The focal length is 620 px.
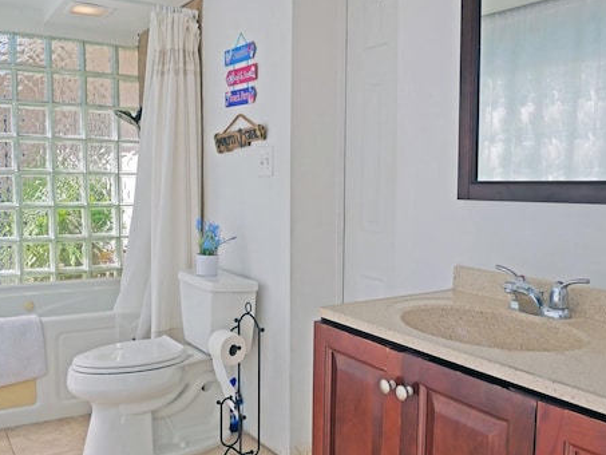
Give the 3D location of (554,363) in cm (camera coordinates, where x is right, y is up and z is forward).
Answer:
(42, -23, 105)

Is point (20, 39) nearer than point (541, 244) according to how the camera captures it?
No

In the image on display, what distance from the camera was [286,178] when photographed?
252 centimetres

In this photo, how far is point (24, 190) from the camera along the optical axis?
11.9ft

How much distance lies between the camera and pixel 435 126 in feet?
5.95

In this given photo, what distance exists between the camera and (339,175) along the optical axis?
260cm

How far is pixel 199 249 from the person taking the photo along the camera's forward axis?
285cm

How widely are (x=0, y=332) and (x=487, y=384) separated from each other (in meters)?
2.52

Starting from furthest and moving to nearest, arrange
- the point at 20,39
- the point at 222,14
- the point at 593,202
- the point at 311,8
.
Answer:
the point at 20,39, the point at 222,14, the point at 311,8, the point at 593,202

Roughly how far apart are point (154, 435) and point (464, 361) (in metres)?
1.92

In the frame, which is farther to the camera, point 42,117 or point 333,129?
point 42,117

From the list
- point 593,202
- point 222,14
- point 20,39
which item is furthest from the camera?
point 20,39

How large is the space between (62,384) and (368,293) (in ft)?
5.39

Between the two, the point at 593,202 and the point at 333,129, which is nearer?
the point at 593,202

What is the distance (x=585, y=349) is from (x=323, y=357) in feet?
1.87

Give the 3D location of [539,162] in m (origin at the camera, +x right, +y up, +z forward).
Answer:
(0.59, 0.16, 1.55)

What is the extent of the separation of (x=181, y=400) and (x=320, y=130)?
133cm

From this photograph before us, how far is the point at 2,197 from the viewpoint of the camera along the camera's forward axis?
11.7ft

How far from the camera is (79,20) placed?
360 cm

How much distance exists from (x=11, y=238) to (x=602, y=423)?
3454mm

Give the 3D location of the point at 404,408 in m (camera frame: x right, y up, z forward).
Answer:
(0.20, -0.36, 1.23)

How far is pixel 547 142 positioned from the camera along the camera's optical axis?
1533 mm

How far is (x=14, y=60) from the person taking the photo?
358 cm
